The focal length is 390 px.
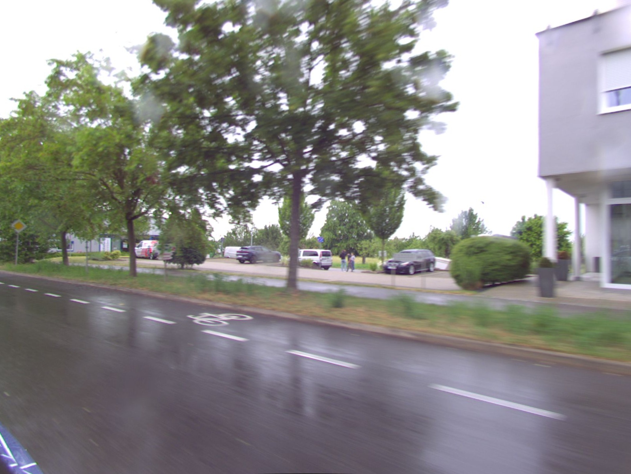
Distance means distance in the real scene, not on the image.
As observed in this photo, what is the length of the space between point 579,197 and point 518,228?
31.5 m

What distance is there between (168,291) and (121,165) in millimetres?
4465

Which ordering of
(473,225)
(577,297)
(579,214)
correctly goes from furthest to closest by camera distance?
1. (473,225)
2. (579,214)
3. (577,297)

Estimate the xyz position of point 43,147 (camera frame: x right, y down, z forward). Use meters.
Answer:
(-8.19, -2.60, 11.67)

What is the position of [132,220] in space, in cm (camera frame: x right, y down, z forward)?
(-679, -59, 1448)

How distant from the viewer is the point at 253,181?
1045cm

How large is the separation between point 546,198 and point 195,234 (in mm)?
11365

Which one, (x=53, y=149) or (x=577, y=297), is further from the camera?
(x=53, y=149)

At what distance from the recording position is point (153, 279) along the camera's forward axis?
14.8 m

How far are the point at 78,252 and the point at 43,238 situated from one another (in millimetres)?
35063

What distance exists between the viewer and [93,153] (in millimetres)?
10824

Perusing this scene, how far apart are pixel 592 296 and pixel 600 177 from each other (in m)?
3.44

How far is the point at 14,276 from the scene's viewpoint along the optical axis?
62.1 ft

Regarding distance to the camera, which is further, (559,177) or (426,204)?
(559,177)

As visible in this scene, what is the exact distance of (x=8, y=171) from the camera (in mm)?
12314

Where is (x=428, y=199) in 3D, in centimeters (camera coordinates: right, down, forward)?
(284, -92, 993)

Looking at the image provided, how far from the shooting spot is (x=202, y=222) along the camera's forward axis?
1319 centimetres

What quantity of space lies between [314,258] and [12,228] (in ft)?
74.1

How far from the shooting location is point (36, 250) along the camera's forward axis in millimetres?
26723

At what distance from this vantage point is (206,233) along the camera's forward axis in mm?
15005

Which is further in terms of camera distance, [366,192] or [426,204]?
[366,192]

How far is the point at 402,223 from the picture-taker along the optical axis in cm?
2663

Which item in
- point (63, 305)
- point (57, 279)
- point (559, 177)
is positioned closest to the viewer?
point (63, 305)
